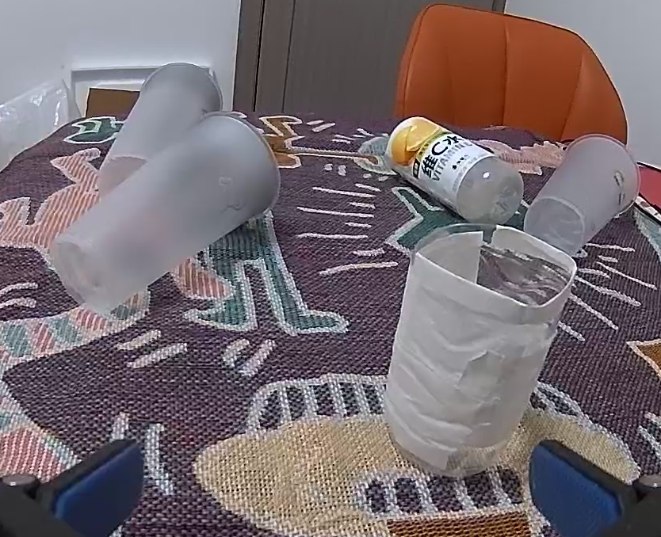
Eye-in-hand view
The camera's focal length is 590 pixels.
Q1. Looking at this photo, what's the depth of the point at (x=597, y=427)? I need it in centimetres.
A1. 30 centimetres

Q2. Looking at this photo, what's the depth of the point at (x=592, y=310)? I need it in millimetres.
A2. 401 millimetres

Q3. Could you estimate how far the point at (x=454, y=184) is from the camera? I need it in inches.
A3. 19 inches

